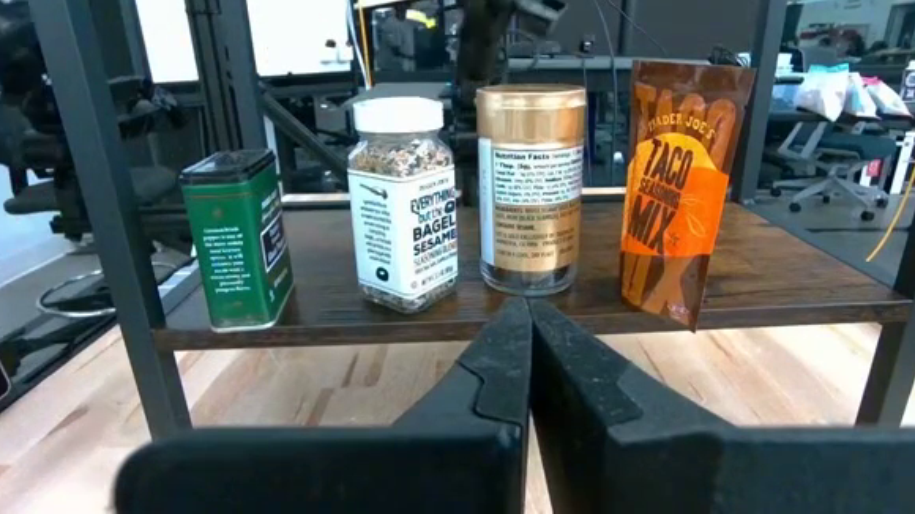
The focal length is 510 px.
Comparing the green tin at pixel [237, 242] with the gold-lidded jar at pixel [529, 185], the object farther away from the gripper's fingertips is the green tin.
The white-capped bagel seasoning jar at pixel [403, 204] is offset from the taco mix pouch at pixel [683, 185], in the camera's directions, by 5.3 inches to the left, 0.3 inches down and 0.6 inches forward.
